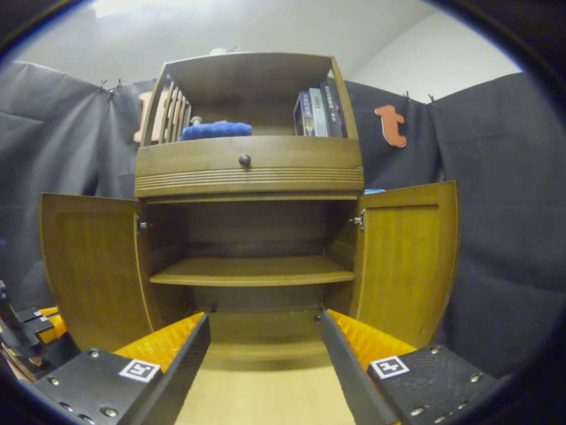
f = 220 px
What is the depth value of point [228, 153]?
=> 446mm.
Point [254, 227] and point [108, 229]: which one is nearer to the camera?
=> Point [108, 229].
If I'm looking through this camera, how far away is point [373, 172]?
=> 927mm.
